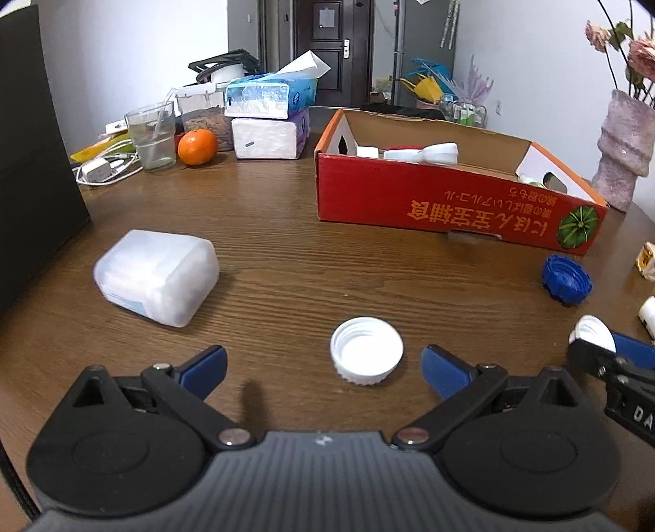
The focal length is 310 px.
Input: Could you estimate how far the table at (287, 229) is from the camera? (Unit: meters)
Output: 0.290 meters
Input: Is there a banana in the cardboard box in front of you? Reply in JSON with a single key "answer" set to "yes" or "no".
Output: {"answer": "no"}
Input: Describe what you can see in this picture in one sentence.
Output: A black gripper with blue pads is over a brown wooden table that holds a white cap, a translucent white container, a red cardboard box and assorted household items, with a dark door in the background.
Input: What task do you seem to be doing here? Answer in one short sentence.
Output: I seem to be picking up small items from the table, perhaps to put them in the cardboard box.
